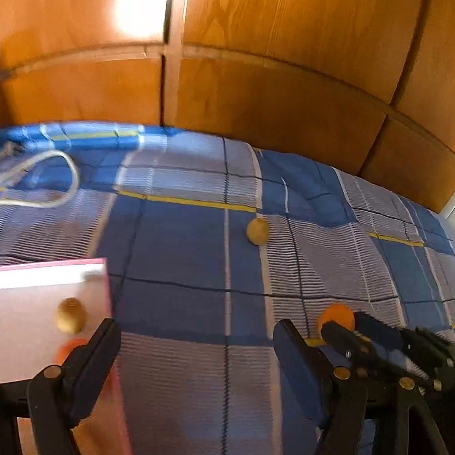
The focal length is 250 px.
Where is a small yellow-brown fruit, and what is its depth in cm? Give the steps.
Position in the image: (257, 231)
Edge pixels: (257, 216), (257, 245)
Apparent size = 245 − 216 = 29 px
Physical size ≈ 3.0 cm
Depth = focal length × physical size / apparent size = 250 × 3.0 / 29 = 25.9 cm
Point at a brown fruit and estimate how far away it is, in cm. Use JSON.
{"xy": [70, 315], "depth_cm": 16.2}
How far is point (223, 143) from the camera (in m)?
0.336
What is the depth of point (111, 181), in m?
0.285
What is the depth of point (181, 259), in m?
0.236
